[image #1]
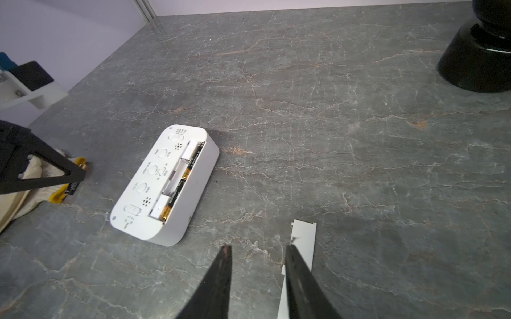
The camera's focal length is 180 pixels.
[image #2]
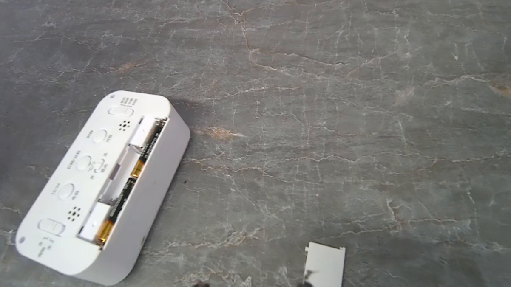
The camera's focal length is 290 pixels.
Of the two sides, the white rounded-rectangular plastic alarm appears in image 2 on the left.
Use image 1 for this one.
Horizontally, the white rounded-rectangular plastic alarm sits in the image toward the left.
